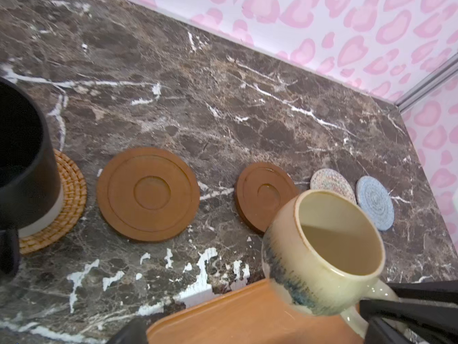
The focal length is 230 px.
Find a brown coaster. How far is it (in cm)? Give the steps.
Pixel: (147, 188)
Endpoints: (148, 147), (148, 241)
Size in pixels = 241 - 147 = 94 px
Real size ~ 10.6 cm
Depth = focal length * real size / size in pixels = 230 * 10.6 / 94 = 25.9 cm
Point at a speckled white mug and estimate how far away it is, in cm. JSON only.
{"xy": [322, 242], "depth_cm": 25.0}
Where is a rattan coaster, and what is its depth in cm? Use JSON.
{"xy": [72, 178], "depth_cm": 23.8}
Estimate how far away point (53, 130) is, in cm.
25.0
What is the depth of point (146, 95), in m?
0.318
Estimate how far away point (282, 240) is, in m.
0.186
